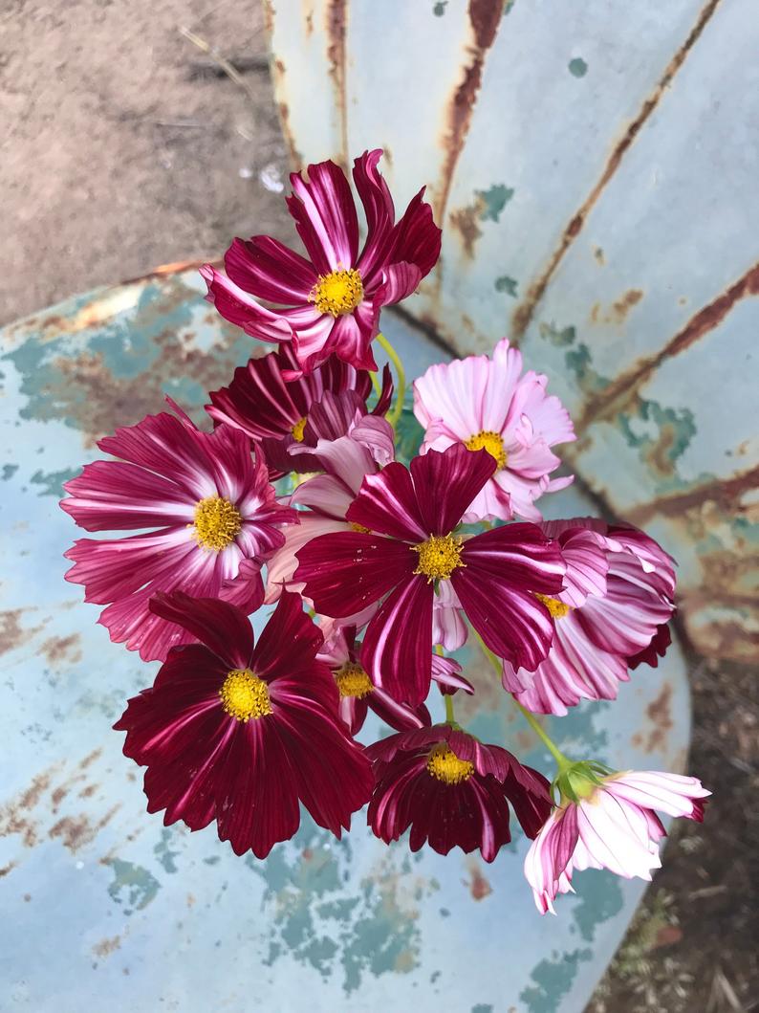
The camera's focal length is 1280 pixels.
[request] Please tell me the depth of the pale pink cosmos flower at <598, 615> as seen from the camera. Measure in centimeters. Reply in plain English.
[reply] It's 38.9 cm away.
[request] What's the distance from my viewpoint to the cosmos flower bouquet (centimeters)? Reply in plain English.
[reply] Its depth is about 34.8 cm.
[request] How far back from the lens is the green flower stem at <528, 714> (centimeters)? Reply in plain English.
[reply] 38.5 cm, roughly.
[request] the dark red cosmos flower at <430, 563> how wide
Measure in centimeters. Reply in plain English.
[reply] Approximately 7.1 cm.
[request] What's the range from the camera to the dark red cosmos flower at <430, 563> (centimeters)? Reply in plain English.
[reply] It's 35.5 cm away.
